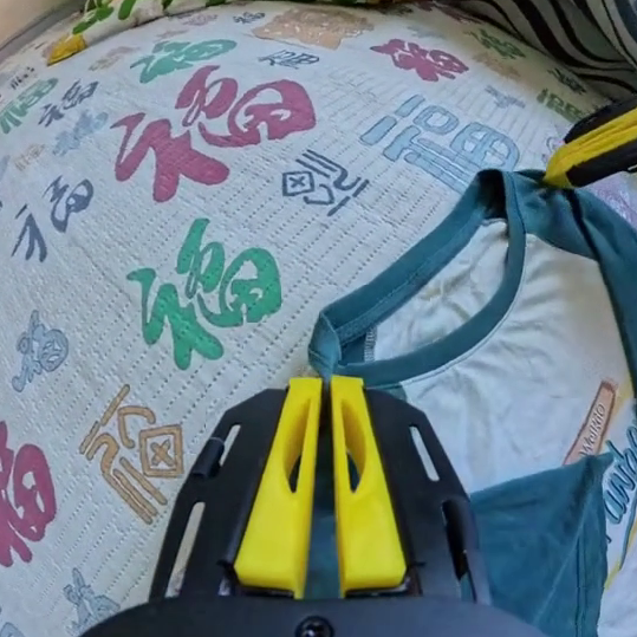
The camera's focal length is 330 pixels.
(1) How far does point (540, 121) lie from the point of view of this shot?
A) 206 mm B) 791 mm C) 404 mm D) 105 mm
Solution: C)
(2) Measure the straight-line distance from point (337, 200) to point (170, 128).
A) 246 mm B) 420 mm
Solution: A)
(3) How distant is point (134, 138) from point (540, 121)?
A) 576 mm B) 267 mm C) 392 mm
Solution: A)
